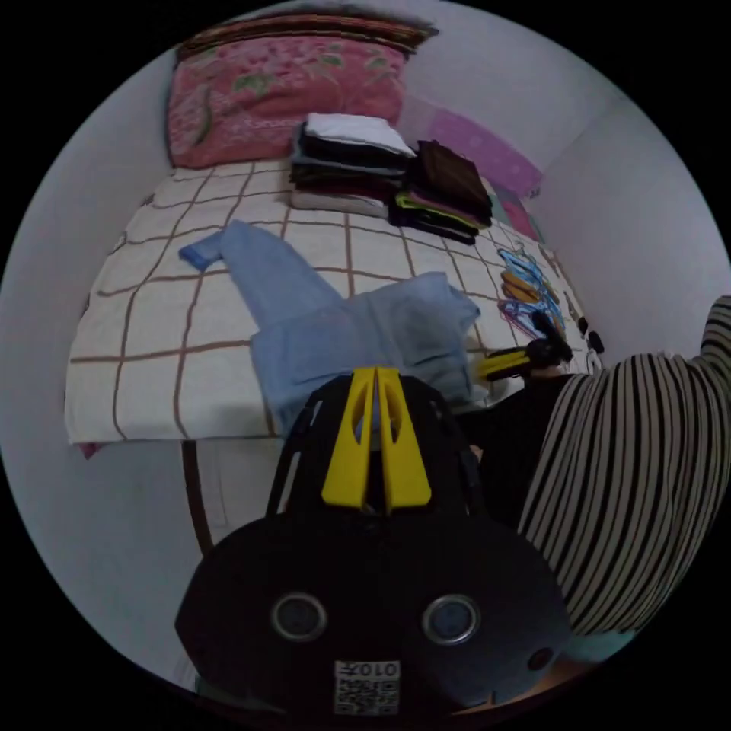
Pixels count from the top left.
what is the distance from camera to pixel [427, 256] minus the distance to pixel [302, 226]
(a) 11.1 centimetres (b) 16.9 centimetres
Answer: (a)
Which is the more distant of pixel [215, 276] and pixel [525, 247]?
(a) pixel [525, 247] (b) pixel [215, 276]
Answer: (a)
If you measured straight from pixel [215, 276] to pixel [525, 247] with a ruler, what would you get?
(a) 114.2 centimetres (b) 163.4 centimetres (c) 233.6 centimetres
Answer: (b)
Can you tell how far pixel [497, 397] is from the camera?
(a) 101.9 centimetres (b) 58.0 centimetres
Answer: (b)
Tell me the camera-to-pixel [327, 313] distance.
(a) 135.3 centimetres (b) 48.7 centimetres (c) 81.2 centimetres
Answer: (b)
